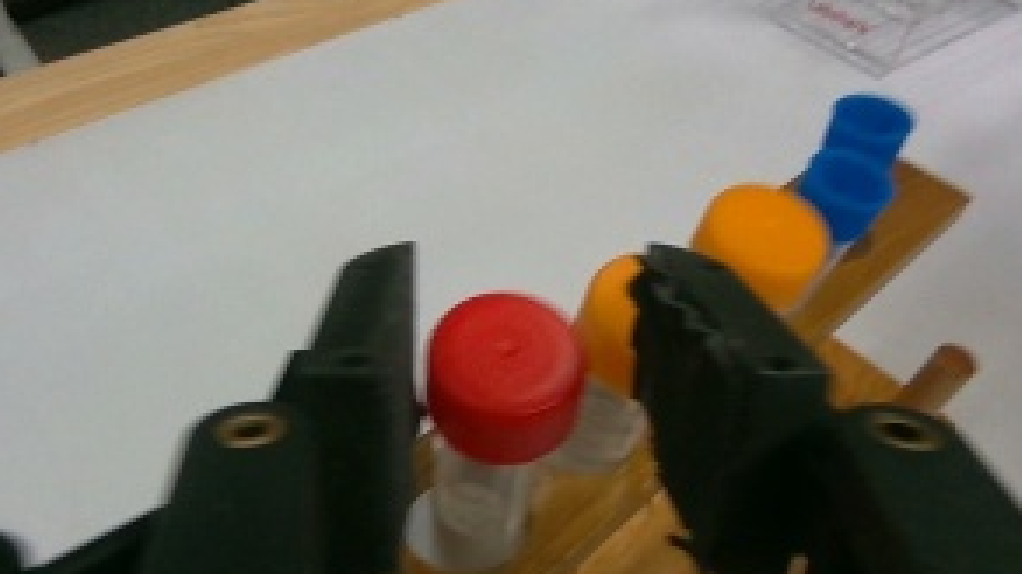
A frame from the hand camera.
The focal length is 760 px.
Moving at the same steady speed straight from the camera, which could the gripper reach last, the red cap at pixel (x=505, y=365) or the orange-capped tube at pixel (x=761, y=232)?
the orange-capped tube

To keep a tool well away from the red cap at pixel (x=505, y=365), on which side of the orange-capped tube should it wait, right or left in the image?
right

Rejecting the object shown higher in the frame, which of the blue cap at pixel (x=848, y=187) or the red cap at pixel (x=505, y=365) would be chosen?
the red cap

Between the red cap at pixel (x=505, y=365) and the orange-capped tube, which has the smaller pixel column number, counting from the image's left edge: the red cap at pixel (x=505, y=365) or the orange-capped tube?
the red cap

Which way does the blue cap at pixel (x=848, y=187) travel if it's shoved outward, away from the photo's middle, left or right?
right

